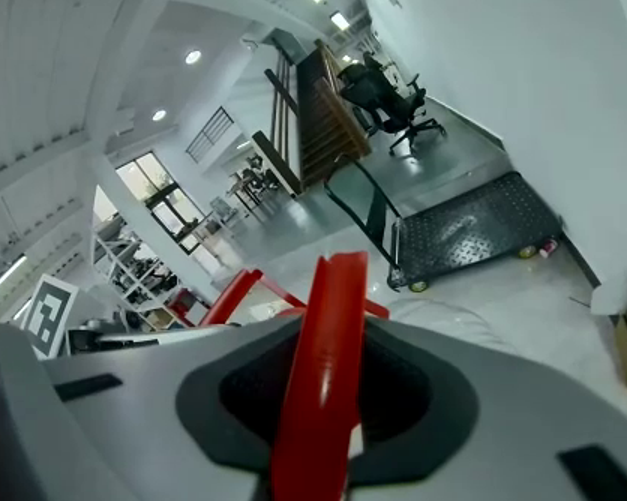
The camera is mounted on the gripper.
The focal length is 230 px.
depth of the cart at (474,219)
It's about 1109 millimetres away.
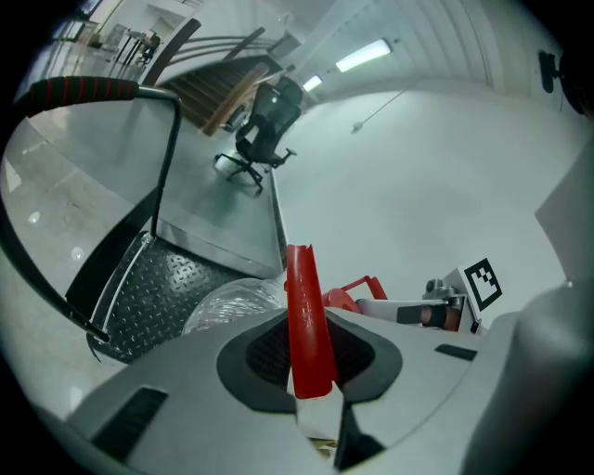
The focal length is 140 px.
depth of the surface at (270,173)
It's about 2556 millimetres away.
